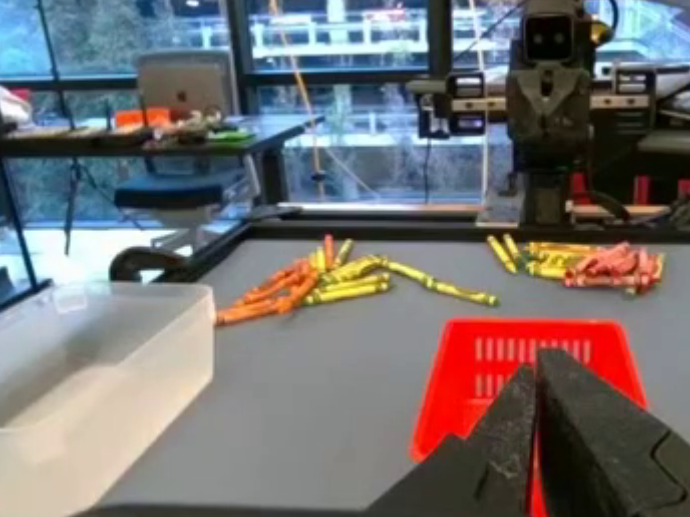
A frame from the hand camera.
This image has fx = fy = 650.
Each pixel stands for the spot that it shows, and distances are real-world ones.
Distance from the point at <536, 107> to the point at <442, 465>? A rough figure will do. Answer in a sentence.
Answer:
I get 50 cm.
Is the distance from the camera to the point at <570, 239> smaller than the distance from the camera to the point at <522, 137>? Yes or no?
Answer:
No
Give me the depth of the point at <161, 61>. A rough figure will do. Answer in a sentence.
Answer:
Its depth is about 261 cm.
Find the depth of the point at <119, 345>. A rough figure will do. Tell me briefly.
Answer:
53 cm from the camera.
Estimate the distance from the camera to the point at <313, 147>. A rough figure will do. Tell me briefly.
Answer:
350 cm, roughly.
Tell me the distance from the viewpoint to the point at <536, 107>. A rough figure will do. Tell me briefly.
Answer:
Around 52 cm.
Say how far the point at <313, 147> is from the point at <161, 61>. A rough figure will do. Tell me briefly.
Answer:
105 cm or so.
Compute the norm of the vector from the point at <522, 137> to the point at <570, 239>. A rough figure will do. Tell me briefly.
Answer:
22 cm
